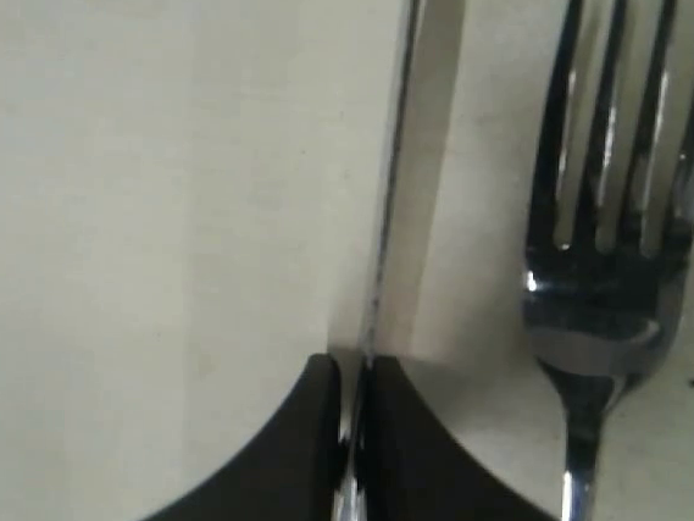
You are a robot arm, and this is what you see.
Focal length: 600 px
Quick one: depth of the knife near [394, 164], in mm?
About 111 mm.
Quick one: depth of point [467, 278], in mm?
About 113 mm.
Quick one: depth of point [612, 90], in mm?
About 95 mm.
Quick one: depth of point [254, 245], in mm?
About 128 mm.
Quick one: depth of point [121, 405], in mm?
About 154 mm.
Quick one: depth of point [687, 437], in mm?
About 106 mm.
